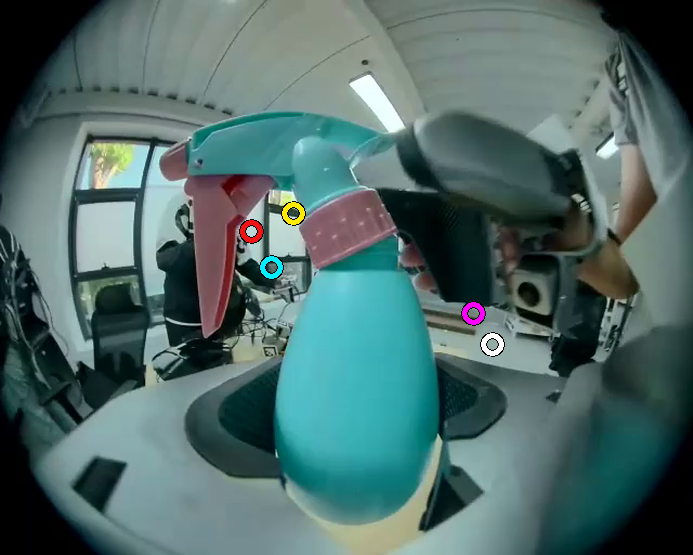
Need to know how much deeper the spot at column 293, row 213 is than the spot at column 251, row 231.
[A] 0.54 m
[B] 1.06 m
[A]
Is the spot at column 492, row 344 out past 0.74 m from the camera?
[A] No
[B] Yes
[B]
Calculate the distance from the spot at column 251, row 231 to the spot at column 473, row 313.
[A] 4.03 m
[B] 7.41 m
[A]
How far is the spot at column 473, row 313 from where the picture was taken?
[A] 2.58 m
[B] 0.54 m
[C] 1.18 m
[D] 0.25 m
[A]
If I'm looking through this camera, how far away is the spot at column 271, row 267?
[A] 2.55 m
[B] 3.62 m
[A]
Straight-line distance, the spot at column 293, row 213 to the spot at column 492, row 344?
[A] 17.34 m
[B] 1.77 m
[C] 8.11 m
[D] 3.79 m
[D]
